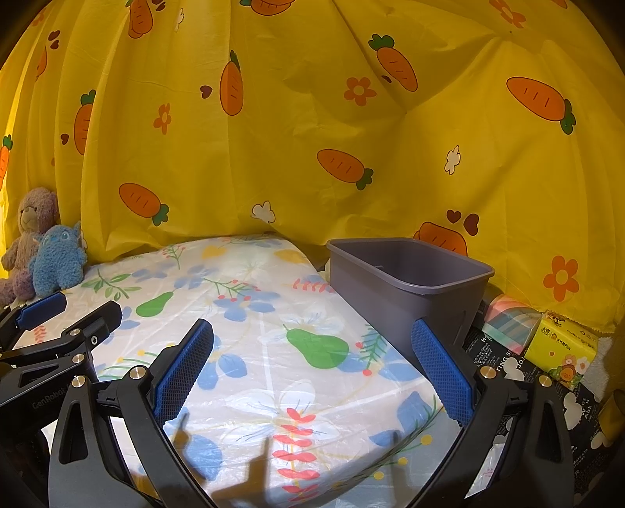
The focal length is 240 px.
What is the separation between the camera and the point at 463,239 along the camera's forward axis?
19.23 inches

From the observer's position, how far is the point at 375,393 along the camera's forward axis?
207 millimetres

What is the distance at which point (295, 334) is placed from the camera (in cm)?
30.0

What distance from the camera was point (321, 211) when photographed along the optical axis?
2.130 ft

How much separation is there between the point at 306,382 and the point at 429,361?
0.571 ft

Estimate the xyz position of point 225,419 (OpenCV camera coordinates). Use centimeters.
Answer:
(-7.9, 15.3, 17.6)

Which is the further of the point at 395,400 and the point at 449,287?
the point at 449,287

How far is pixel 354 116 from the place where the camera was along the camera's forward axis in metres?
0.556

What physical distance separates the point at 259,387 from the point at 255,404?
0.023 metres

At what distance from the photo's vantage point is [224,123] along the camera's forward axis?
427mm

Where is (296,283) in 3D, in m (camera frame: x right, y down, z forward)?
(-0.025, 0.049, 0.421)

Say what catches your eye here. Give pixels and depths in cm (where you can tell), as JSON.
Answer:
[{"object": "pastel striped pack", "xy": [507, 321], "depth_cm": 32.0}, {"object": "yellow tissue pack", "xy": [563, 352]}, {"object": "grey plastic bin", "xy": [407, 290], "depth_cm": 24.3}]

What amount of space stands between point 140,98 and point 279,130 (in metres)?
0.400

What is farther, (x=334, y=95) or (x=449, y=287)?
(x=334, y=95)

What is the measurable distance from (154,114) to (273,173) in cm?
36.9

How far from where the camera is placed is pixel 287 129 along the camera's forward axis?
1.848 feet

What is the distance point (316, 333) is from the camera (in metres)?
0.301

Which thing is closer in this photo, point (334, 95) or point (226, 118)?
point (226, 118)
